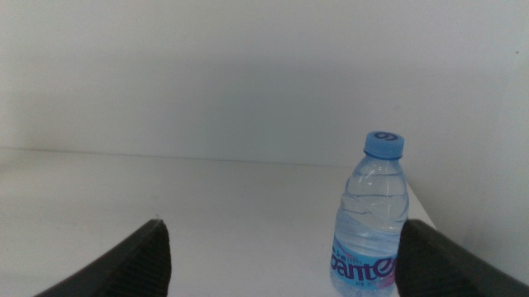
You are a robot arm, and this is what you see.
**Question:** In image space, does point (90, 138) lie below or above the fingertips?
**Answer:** above

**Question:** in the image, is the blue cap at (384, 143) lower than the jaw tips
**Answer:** no

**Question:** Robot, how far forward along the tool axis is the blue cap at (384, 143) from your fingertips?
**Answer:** ~19.3 centimeters

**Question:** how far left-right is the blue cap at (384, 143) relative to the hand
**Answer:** right 9.2 centimeters

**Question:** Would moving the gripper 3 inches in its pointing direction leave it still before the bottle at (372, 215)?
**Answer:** yes

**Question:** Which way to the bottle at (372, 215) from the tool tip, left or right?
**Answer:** right

